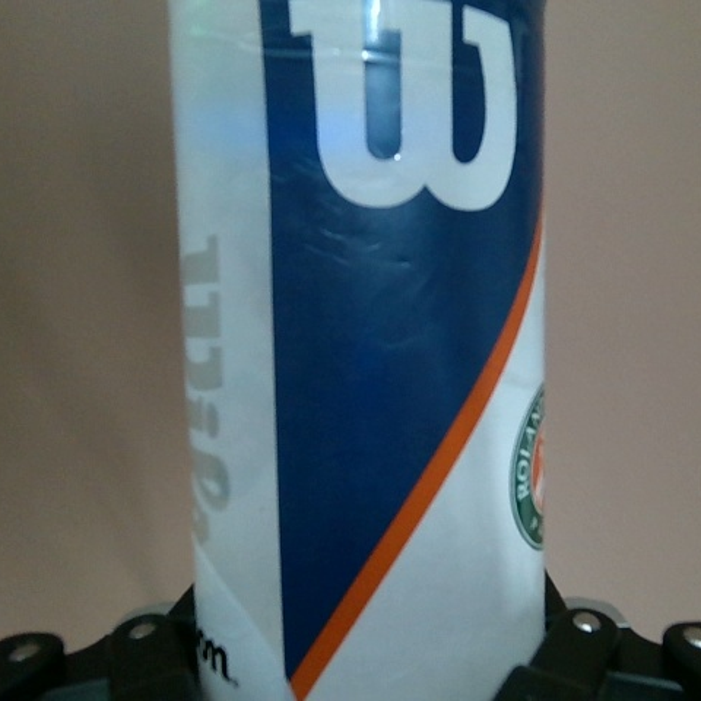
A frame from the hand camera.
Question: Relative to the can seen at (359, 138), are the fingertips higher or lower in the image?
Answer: lower

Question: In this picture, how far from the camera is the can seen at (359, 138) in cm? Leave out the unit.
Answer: 8.2

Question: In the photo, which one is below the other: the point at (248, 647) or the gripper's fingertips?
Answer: the point at (248, 647)

